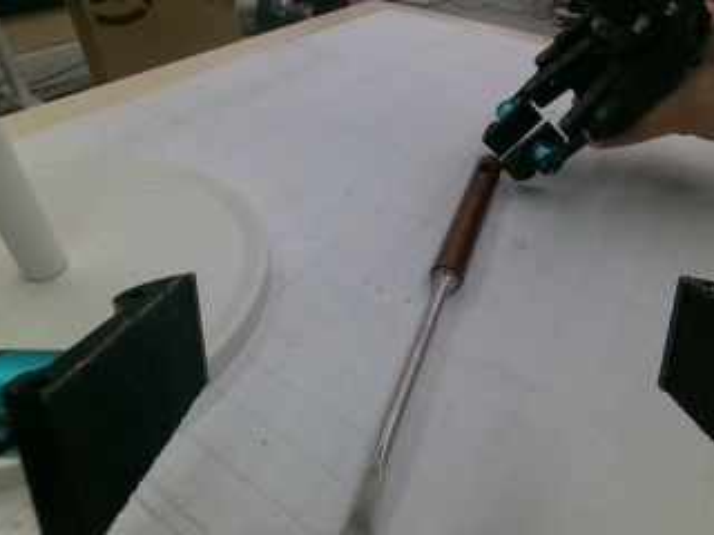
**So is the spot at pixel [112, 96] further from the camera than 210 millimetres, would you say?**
yes

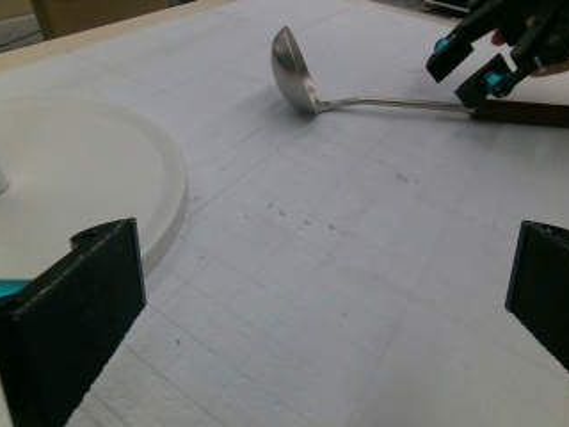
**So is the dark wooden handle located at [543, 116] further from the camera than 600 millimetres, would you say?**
no

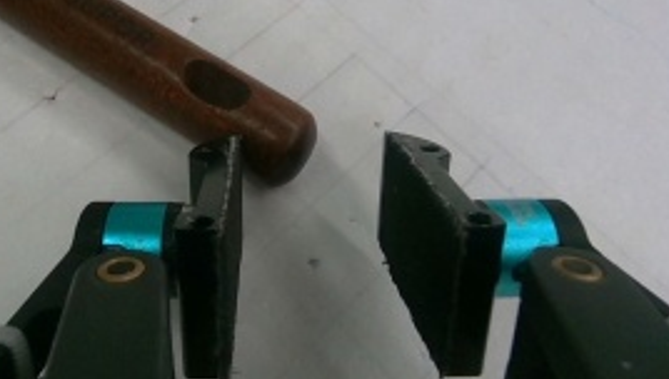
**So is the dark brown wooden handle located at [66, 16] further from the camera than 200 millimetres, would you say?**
no

